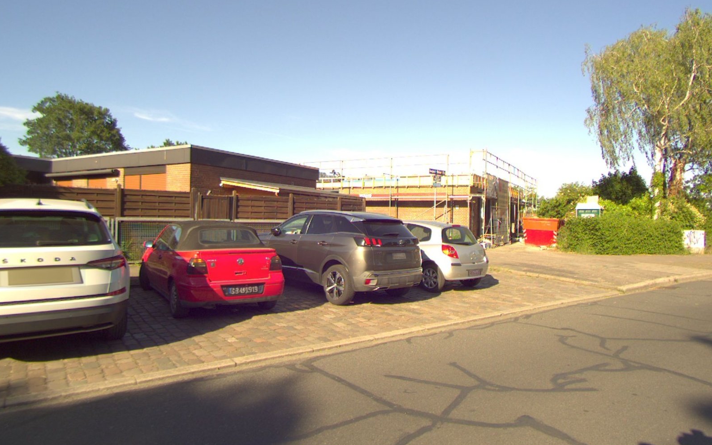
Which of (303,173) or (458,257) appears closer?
(458,257)

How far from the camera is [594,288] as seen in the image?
1081cm

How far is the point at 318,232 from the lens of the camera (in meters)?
8.22

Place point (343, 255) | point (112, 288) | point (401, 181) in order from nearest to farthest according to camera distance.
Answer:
point (112, 288)
point (343, 255)
point (401, 181)

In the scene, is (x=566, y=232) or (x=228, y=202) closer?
(x=228, y=202)

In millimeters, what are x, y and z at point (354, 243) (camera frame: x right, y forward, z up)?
(-28, 7566, -338)

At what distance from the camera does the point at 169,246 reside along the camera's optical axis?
6.76m

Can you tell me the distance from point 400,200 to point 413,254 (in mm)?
16192

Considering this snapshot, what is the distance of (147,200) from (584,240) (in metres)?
17.8

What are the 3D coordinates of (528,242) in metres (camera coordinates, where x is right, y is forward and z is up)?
(9.33, 24.43, -1.02)

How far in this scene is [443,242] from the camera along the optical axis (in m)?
9.56

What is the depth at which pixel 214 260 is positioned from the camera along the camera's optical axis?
620 cm

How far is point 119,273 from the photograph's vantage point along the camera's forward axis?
471 cm

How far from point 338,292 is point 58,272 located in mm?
4563

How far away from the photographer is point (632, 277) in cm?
1199

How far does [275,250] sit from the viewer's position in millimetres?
6765

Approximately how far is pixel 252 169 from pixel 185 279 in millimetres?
11684

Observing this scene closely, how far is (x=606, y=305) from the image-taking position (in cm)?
833

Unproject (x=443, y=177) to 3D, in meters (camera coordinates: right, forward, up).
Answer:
(4.33, 22.06, 2.14)

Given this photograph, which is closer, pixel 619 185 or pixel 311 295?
pixel 311 295

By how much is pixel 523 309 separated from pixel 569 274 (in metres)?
5.31

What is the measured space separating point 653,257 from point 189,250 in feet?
57.3

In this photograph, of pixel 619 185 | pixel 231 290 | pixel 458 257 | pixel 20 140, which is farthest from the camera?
pixel 20 140
